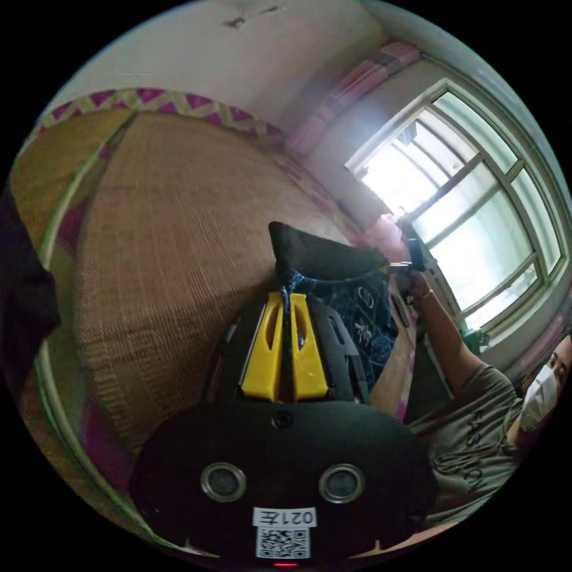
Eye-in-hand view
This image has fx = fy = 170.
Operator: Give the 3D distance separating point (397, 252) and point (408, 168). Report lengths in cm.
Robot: 108.1 centimetres
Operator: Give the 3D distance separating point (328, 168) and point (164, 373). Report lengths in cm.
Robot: 212.7 centimetres
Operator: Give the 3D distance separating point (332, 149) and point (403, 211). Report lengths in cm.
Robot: 104.1 centimetres
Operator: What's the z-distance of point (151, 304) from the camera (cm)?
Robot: 18.9 centimetres
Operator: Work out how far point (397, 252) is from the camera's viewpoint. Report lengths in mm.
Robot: 1139 millimetres
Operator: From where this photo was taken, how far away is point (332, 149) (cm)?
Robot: 144.8 centimetres
